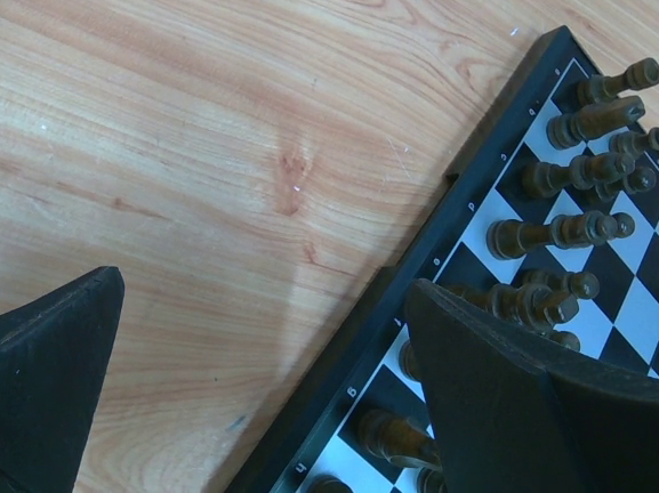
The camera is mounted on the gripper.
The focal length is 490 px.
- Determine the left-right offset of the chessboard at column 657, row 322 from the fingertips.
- My estimate is 0.200 m to the right.
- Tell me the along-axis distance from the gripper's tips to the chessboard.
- About 0.043 m along the axis.
